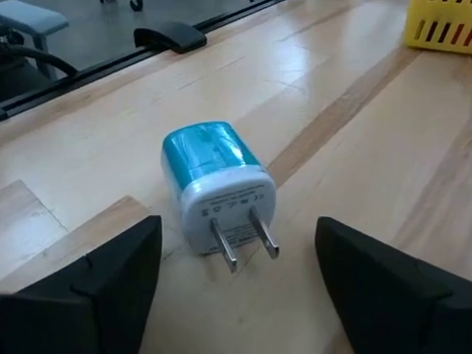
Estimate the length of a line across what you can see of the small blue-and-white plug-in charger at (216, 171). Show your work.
Actual span ~ 4.3 cm
Edges: (204, 123), (237, 246)
Span in pixels = sqrt((237 - 204)**2 + (246 - 123)**2) = 127 px
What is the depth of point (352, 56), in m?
0.216
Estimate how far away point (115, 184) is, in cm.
13.7
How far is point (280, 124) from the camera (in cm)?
16.3
